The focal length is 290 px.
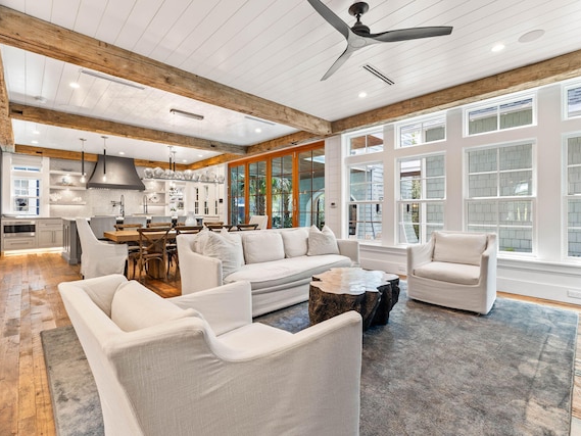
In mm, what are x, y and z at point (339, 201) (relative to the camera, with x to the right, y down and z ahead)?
(1015, -340, 6135)

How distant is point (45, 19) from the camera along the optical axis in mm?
2566

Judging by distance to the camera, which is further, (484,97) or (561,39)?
(484,97)

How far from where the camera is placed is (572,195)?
12.6 feet

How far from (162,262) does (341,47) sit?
4.02 m

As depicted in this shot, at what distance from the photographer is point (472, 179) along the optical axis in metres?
4.70

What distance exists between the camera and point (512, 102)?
14.2ft

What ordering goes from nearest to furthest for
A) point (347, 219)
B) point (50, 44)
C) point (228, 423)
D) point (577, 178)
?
point (228, 423), point (50, 44), point (577, 178), point (347, 219)

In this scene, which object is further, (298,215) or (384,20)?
(298,215)

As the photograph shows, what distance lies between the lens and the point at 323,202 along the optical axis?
6648 mm

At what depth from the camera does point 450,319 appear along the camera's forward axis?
10.3 feet

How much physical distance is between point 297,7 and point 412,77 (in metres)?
2.06

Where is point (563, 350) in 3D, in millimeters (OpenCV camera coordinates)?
(2226, 1086, 2448)

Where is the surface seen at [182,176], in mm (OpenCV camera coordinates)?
(-2530, -975, 6766)

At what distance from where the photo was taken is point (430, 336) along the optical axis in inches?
106

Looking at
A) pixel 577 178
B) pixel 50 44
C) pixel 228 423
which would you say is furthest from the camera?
pixel 577 178

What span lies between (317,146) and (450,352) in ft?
17.0

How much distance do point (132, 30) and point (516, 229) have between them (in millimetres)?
5393

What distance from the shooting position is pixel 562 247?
3878 millimetres

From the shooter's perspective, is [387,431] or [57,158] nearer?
[387,431]

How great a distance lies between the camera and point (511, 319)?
3.14m

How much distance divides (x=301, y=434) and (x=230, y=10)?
302cm

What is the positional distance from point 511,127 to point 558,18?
1.81 meters
